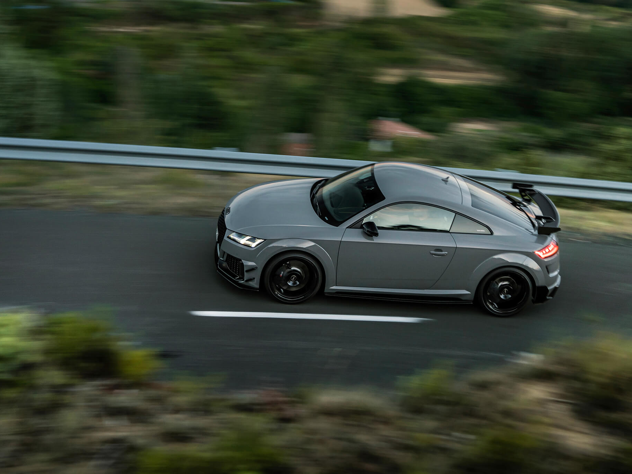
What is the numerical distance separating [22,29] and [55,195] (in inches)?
561

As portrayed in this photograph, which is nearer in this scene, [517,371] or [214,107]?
[517,371]

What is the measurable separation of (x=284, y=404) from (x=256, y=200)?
2.83 m

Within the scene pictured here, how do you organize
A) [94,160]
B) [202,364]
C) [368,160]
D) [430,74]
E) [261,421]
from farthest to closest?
[430,74]
[368,160]
[94,160]
[202,364]
[261,421]

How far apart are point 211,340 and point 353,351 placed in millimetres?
1335

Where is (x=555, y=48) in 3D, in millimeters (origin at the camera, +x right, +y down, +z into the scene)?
(8726, -6895, 22626)

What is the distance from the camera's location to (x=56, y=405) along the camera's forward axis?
439 centimetres

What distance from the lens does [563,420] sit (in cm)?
457

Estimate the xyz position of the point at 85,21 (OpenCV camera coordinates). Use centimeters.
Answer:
(-944, -882, 2579)

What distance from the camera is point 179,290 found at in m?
6.69

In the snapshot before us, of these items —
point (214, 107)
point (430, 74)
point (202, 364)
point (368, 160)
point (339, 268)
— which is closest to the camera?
point (202, 364)

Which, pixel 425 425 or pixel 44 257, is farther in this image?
pixel 44 257

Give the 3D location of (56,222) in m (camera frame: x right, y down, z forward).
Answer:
(-3.31, -0.18, 8.04)

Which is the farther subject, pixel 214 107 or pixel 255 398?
pixel 214 107

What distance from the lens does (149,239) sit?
7852 mm

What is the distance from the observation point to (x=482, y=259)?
6572 mm

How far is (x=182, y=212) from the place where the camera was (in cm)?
874

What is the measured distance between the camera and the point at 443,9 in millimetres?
37994

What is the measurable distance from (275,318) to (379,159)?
20.7 ft

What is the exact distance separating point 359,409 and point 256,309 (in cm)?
197

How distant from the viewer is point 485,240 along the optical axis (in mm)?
6583

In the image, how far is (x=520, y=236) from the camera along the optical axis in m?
6.68

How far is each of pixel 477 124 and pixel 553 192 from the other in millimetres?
11956
